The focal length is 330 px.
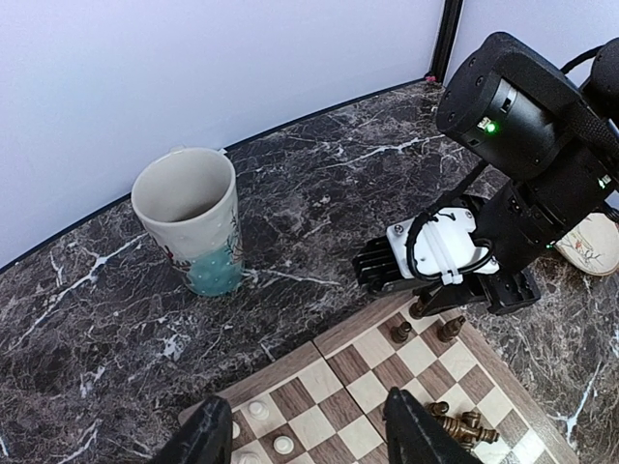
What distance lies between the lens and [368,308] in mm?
315

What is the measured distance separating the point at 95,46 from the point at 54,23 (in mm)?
62

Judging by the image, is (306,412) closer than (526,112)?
No

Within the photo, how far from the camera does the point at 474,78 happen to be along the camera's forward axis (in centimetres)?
14.6

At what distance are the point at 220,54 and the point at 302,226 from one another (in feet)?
0.888

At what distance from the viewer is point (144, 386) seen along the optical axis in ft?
0.937

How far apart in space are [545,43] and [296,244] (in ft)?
2.095

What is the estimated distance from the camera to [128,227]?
16.14 inches

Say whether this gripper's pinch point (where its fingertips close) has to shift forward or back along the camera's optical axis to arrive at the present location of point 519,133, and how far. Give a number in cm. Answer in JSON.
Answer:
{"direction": "forward", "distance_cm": 4.8}

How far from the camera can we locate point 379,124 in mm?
550

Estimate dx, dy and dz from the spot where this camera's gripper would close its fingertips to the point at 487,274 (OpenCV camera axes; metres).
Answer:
(0.124, -0.026, 0.108)

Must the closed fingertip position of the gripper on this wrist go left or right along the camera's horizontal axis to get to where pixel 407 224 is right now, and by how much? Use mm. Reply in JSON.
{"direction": "right", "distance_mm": 66}

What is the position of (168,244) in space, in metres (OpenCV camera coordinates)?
(-0.109, 0.009, 0.259)

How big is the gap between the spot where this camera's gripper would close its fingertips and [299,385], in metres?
0.194

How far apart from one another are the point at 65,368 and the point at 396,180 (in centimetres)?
49.5

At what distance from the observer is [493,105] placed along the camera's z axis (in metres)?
0.136

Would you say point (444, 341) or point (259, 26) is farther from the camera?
point (259, 26)

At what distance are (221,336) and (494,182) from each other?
1.500 ft

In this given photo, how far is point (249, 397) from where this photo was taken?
0.862 feet

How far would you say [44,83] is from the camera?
11.26 inches

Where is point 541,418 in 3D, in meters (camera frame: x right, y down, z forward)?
(0.237, 0.182, 0.232)

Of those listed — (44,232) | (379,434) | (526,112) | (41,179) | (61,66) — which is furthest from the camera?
(44,232)

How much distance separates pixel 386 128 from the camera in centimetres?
54.2

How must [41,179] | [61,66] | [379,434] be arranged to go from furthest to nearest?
1. [41,179]
2. [61,66]
3. [379,434]

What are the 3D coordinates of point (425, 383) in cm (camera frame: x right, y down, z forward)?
(11.2, 13.6, 26.7)

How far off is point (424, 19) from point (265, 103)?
415mm

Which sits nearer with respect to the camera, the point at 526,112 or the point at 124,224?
the point at 526,112
